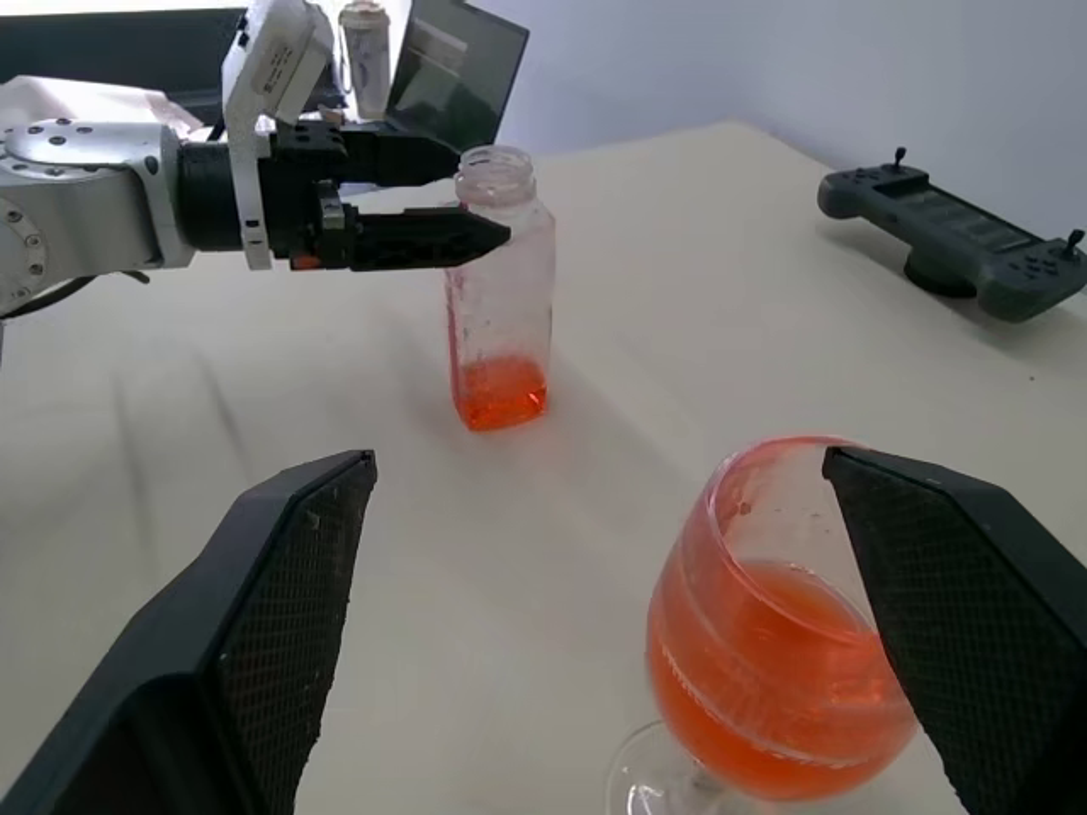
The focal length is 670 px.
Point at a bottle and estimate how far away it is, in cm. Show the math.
Location: (496, 289)
Edges: (445, 288), (552, 288)
Span in the image = 552 − 445 = 107 px
Physical span ≈ 5.7 cm
Depth = focal length × physical span / span in the image = 670 × 5.7 / 107 = 35.7 cm
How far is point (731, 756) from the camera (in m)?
0.160
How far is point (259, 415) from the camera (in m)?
0.414
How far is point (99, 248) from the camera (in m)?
0.292
